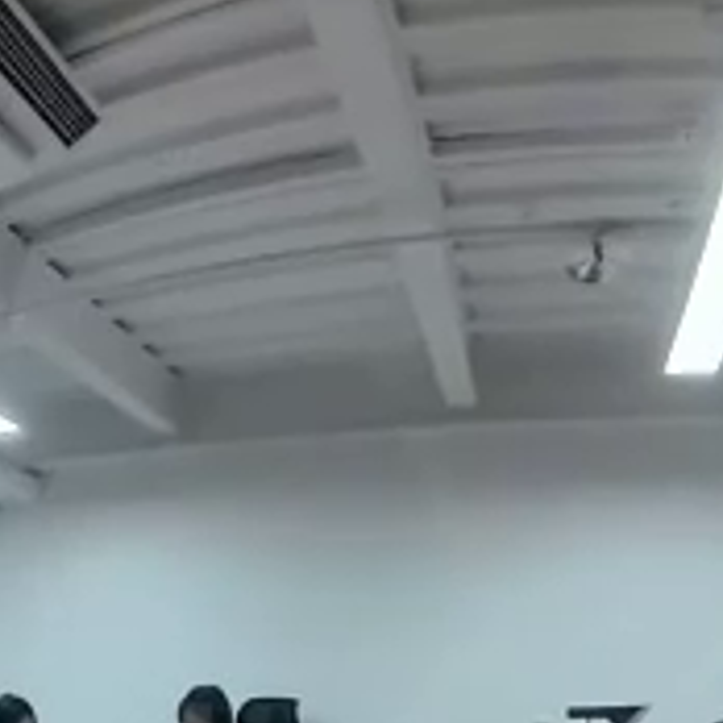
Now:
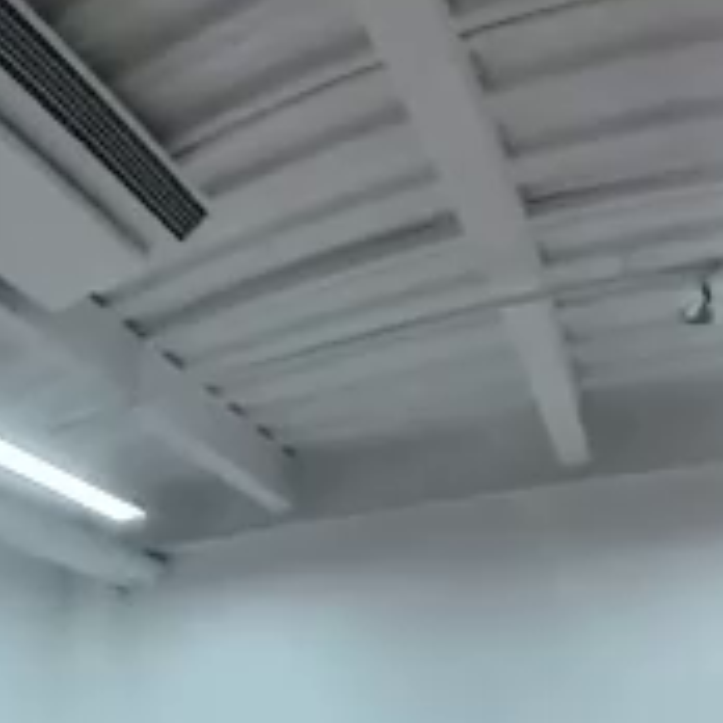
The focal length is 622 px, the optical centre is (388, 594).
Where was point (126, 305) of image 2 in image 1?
[9, 209]
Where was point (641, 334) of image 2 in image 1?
[533, 285]
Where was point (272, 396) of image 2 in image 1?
[157, 314]
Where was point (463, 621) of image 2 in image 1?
[338, 554]
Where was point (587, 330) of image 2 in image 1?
[481, 275]
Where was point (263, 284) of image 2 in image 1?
[155, 198]
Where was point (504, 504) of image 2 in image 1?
[387, 441]
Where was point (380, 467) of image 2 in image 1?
[266, 394]
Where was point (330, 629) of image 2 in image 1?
[206, 556]
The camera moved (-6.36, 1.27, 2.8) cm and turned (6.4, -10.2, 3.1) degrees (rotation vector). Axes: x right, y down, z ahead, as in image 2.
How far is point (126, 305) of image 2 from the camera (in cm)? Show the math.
Match in image 1: (9, 209)
Lens distortion: too large to triangulate
Depth by eye ≈ 228.5 cm
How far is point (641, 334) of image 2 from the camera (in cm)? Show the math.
Match in image 1: (533, 285)
Lens distortion: too large to triangulate
Depth by eye ≈ 241.0 cm
